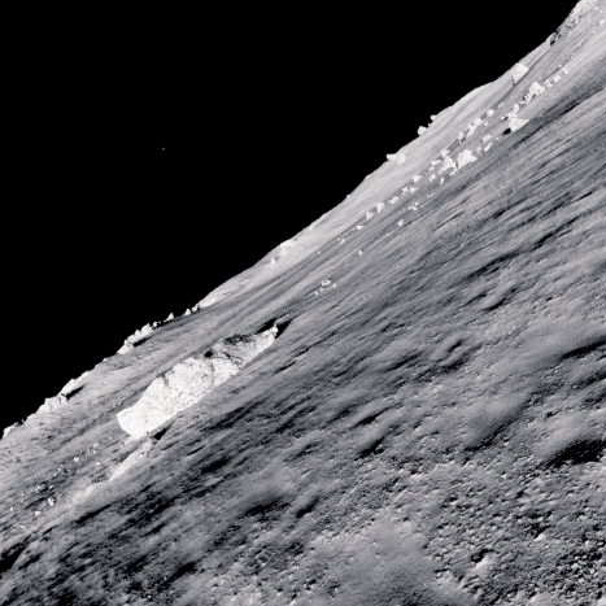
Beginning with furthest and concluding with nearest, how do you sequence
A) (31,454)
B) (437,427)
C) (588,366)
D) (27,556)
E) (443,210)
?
(31,454) > (443,210) > (27,556) > (437,427) > (588,366)

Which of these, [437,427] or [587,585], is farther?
[437,427]

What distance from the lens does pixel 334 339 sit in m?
15.3

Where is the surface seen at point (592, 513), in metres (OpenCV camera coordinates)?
(2.50, 1.81, 3.51)

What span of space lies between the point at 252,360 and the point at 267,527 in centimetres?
1682

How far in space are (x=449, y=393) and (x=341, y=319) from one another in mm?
10759

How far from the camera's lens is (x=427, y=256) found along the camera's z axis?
16805mm

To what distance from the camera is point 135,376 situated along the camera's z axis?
7074cm

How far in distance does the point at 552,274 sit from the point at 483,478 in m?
5.13

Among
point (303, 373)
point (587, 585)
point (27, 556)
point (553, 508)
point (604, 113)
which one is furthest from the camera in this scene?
point (604, 113)

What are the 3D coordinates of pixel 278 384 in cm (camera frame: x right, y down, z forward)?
(-83, 289, 1491)

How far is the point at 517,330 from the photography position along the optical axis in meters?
7.10

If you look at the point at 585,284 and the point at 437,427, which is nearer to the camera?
the point at 437,427

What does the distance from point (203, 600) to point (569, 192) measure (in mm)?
12944

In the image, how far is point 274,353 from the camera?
69.1ft

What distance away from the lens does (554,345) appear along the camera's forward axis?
5992 mm

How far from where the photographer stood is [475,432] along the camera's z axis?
5454 millimetres

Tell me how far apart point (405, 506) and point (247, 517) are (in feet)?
11.7

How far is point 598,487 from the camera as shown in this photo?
367 cm

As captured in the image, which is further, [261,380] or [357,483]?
[261,380]

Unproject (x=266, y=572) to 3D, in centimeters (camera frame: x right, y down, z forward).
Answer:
(-47, 366, 576)

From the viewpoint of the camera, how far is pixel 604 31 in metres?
51.8

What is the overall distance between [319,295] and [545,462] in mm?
25989
